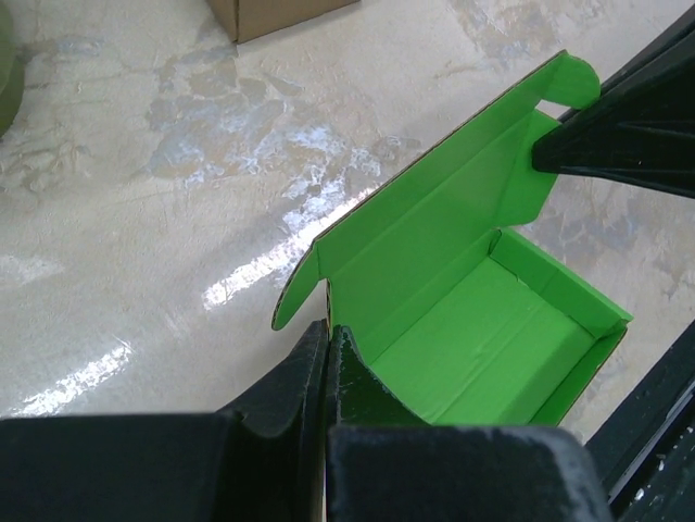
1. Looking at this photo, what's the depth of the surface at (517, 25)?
Roughly 30.2cm
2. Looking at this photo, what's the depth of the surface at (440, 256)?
Roughly 19.6cm
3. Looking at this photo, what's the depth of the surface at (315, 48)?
Roughly 25.6cm
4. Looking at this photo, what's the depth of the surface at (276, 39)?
Roughly 25.0cm
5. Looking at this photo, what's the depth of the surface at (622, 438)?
Roughly 25.6cm
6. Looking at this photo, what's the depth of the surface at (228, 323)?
Roughly 21.1cm
